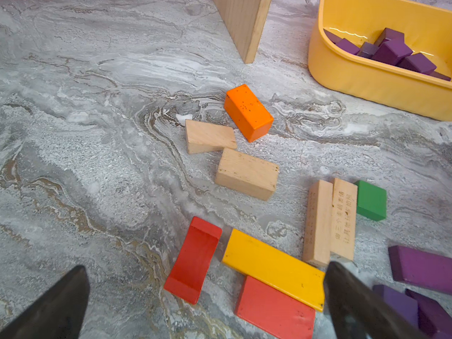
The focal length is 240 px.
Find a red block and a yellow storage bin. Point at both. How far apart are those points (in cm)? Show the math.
Red block: at (275, 314), depth ~ 19.5 cm
Yellow storage bin: at (387, 91), depth ~ 31.1 cm
Offset across the image ~ 26.1 cm
Depth offset = 31.1 - 19.5 = 11.6 cm
Straight-line distance = sqrt(offset across the image**2 + depth offset**2) = sqrt(26.1**2 + 11.6**2) = 28.6 cm
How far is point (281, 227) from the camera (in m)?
0.245
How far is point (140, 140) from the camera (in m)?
0.284
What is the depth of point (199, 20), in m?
0.408
